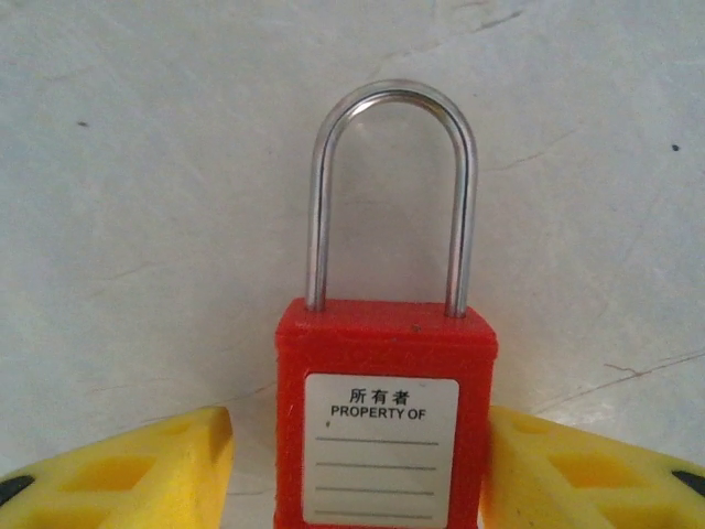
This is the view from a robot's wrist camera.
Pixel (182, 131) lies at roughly 88 mm from the camera.
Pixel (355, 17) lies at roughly 84 mm from the camera.
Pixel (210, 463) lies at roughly 80 mm from the camera.
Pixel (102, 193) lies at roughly 91 mm from the camera.
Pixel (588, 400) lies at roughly 96 mm from the camera.
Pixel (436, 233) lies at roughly 90 mm from the camera.
